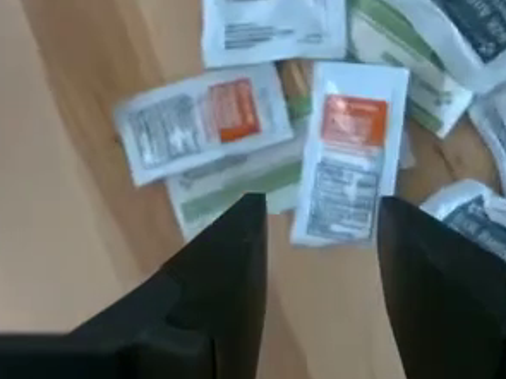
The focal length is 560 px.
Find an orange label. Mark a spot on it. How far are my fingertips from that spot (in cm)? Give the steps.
Where the fingertips would meet: at (334, 226), depth ≈ 11.0 cm
Orange label: at (232, 102), depth ≈ 19.4 cm
Forward = object depth − fingertip depth = 19.4 − 11.0 = 8.4 cm
Right of the fingertips ≈ -2.8 cm
Down from the fingertips ≈ -2.9 cm
Straight-line distance = √(forward² + right² + down²) = √(8.4² + (-2.8)² + (-2.9)²) = 9.3 cm
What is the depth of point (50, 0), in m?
0.210
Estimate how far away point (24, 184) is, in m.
0.211
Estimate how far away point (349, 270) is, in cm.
18.6
